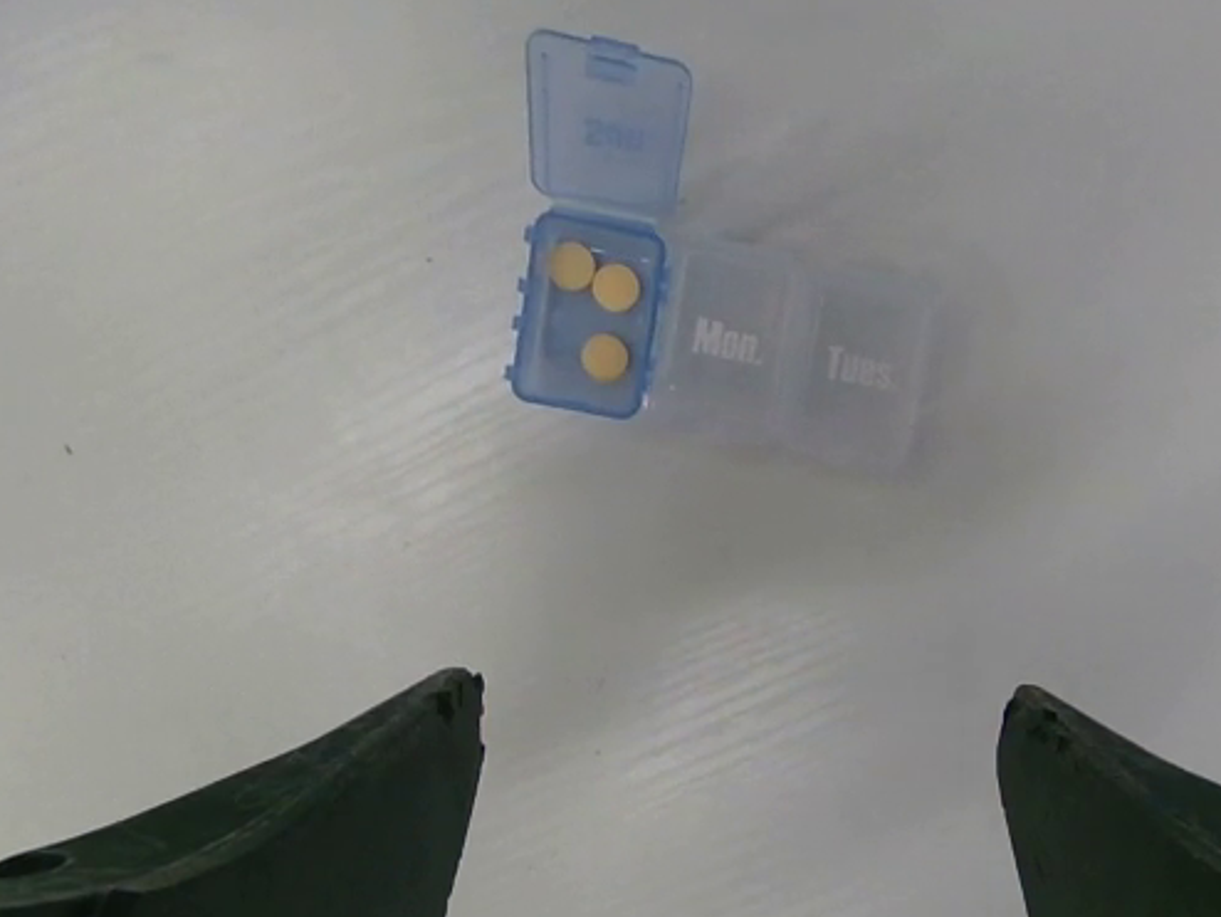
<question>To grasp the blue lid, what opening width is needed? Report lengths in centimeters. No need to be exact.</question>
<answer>3 cm</answer>
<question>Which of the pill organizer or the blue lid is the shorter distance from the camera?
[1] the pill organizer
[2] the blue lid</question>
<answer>2</answer>
